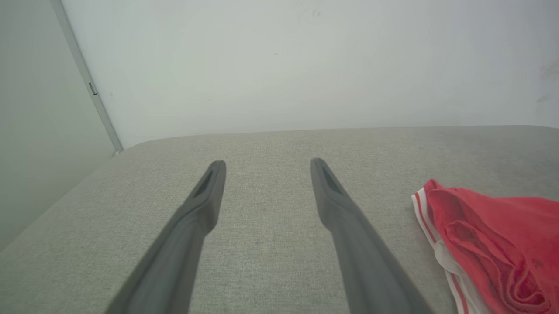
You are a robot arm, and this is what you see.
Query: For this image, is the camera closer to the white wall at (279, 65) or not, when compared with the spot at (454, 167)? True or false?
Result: false
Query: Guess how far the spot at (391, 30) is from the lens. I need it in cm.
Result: 55.5 centimetres
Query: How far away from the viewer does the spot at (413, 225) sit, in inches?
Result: 9.5 inches
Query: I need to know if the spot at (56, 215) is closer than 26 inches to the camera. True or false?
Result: true
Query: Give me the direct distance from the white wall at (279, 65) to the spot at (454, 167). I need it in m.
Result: 0.473 metres
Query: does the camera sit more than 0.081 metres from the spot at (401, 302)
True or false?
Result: false
